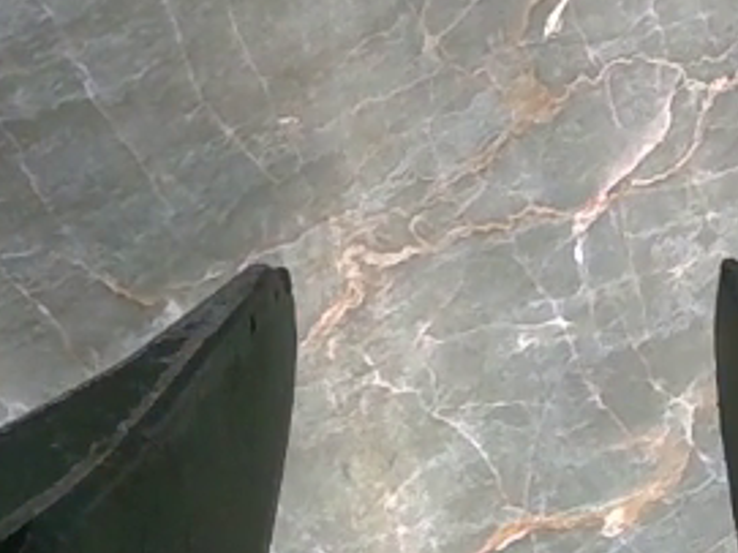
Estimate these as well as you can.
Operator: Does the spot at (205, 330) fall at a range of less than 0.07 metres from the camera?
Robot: No
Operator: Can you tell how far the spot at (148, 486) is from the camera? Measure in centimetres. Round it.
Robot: 9 centimetres
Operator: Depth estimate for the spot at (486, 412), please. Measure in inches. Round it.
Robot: 9 inches
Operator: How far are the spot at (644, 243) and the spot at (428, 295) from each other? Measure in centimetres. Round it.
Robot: 5 centimetres
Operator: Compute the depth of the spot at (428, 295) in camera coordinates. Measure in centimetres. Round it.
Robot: 23 centimetres
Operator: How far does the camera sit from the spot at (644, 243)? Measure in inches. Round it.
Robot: 10 inches
